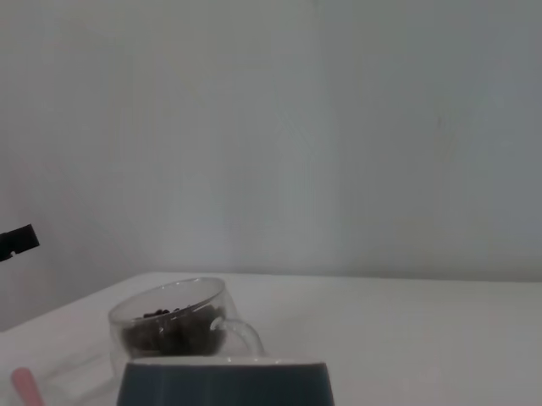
Query: Please determine how far apart the surface at x=76, y=96 and the surface at x=323, y=144 are. Give it in inches. A rough figure will do. Digits only.
Result: 16
Query: Estimate the camera's range to the surface at x=459, y=383. Give it in inches. A rough figure will do. Digits only.
Result: 13
Query: Looking at this photo, would you say the surface at x=21, y=314 is nearer to the camera than the surface at x=323, y=144? True or false?
Result: False.
Query: is the camera less than 30 in away from the surface at x=469, y=342
True or false?
Result: True.
Query: distance from camera to the surface at x=181, y=244, in inches? A rough figure will do. Digits only.
Result: 28
Query: I'd like the distance from the camera to the surface at x=18, y=283. Give it in inches. A rough figure will do. Digits only.
Result: 40
